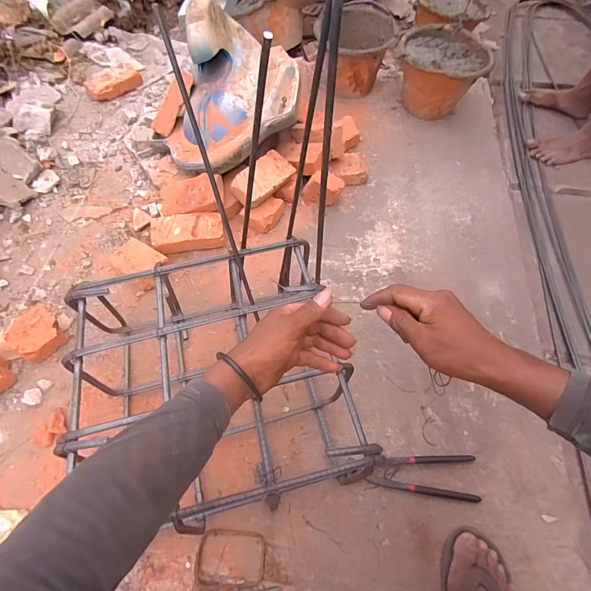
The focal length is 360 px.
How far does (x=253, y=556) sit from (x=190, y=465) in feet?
1.207

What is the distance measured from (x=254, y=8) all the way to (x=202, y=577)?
4.930 feet

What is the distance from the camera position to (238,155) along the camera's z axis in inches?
32.34

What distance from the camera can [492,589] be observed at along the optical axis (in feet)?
1.658

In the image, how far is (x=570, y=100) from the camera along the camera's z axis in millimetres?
1292

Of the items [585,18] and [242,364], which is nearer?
[242,364]

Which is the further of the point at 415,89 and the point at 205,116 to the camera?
the point at 415,89

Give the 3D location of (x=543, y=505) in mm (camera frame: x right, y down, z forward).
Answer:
(411, 348, 595)

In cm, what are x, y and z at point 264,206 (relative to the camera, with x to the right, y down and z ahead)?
(-7.6, -21.7, 87.2)

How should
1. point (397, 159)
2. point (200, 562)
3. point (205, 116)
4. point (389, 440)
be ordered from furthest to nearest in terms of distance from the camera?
point (397, 159)
point (205, 116)
point (389, 440)
point (200, 562)

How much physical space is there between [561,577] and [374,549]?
0.945 feet

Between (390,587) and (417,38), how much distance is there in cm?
129.3

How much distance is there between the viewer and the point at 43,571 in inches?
8.37

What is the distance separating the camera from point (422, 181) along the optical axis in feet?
3.220

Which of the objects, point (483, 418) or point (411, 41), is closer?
point (483, 418)

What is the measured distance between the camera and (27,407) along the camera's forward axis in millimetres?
654

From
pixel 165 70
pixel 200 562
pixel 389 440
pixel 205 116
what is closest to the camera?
pixel 200 562

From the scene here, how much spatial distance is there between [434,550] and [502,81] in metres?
1.627

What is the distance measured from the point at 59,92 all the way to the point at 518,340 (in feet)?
4.593

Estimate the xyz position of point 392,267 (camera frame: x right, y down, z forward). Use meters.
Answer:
(0.227, -0.066, 0.844)

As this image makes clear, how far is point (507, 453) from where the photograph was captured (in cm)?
63.9

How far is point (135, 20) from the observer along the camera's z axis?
1.434m

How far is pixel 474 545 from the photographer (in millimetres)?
537
